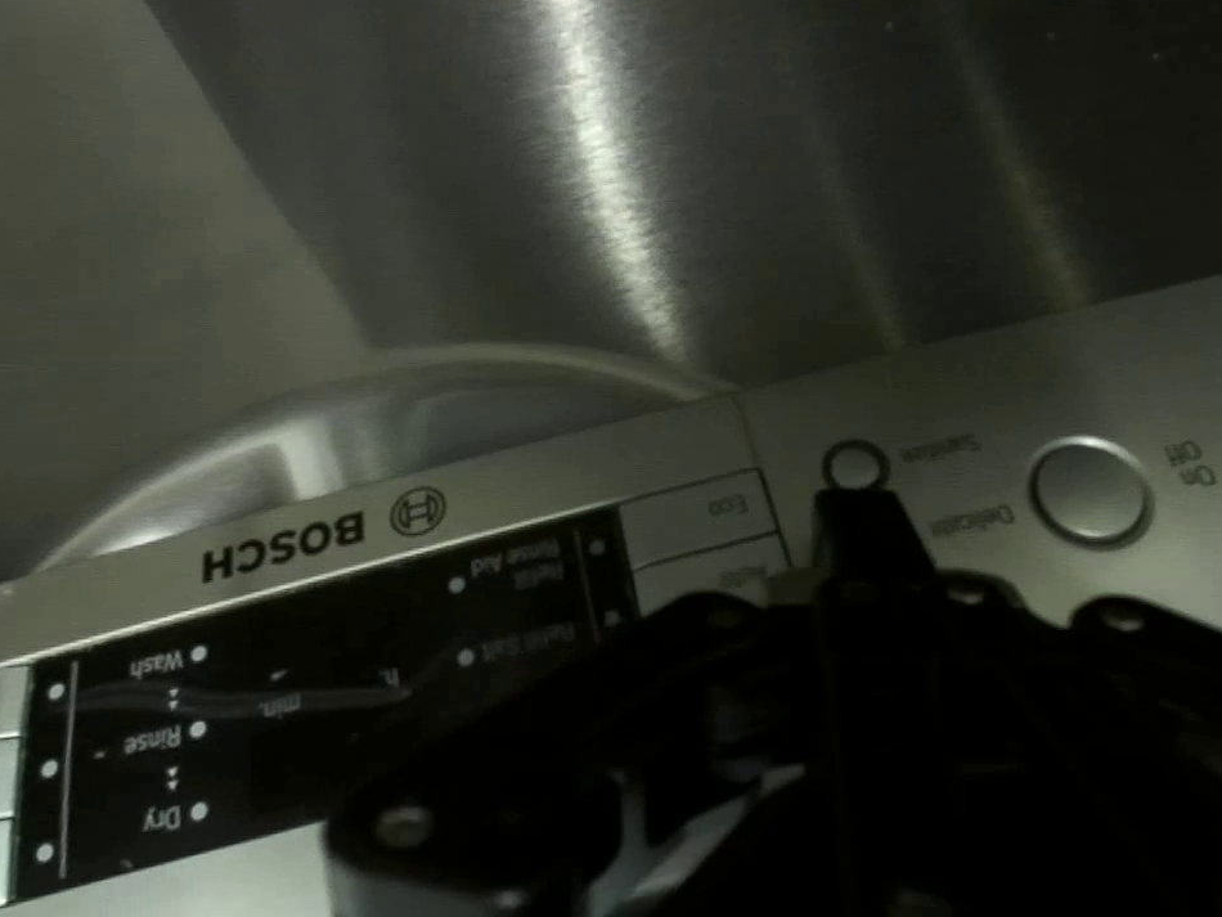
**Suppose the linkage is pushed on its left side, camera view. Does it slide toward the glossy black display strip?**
no

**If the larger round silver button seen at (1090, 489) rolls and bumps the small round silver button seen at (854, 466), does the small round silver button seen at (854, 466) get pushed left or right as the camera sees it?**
left

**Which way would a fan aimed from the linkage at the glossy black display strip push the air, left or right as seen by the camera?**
left

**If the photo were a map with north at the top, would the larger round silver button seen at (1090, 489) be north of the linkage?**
yes

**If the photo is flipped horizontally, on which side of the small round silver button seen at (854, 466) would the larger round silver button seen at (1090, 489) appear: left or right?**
left

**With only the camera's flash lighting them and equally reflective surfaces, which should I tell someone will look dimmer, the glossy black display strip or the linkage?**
the glossy black display strip

